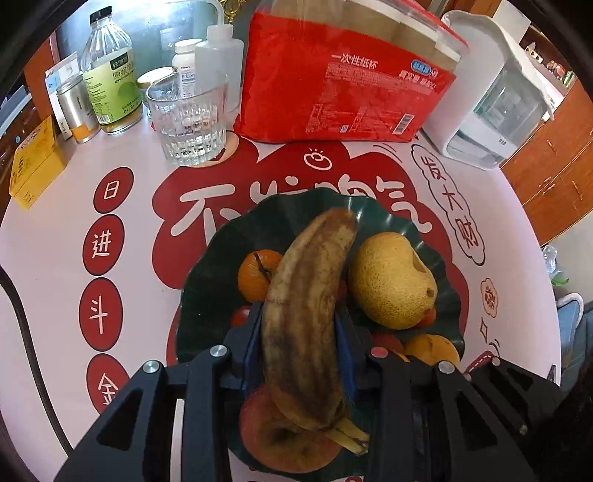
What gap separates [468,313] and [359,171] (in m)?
0.219

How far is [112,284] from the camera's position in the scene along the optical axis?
150 mm

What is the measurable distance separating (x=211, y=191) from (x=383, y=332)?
19.8cm

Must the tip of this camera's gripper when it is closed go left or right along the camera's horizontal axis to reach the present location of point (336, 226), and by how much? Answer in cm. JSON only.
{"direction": "right", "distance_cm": 2.3}

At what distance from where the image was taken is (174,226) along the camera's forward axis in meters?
0.183

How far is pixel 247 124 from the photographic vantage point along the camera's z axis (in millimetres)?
219

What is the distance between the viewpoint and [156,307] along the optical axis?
0.502ft

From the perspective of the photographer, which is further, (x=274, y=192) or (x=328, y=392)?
(x=274, y=192)

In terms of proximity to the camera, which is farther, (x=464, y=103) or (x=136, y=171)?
(x=464, y=103)

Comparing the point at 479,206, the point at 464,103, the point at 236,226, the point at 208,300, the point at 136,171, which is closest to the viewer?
the point at 208,300

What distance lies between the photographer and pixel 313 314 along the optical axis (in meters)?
0.098

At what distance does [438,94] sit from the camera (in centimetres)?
21.0

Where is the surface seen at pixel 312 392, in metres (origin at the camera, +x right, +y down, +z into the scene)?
(0.007, 0.059, 0.083)

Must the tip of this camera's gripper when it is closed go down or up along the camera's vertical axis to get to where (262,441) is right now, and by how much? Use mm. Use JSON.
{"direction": "down", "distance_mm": 64}

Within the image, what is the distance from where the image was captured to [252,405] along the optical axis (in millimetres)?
99

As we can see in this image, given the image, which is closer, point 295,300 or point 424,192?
point 295,300

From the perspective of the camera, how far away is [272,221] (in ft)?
0.586

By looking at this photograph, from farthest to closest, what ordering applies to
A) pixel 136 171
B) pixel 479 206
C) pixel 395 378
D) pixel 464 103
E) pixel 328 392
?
pixel 479 206
pixel 464 103
pixel 136 171
pixel 328 392
pixel 395 378

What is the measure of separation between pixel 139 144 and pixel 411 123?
0.375 m

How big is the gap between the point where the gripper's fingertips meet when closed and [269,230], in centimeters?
7.2

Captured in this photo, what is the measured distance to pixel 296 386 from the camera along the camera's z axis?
8.3 cm

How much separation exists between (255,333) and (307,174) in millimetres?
188

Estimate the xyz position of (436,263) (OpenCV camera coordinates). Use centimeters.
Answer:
(13.7, 1.2, 19.1)

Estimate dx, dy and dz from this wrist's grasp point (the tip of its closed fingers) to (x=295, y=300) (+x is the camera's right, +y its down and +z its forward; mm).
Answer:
(1, -13, -31)

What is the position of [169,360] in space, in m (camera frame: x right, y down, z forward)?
(-0.095, 0.082, 0.139)

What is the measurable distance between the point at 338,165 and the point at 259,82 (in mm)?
133

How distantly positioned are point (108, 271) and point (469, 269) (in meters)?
0.402
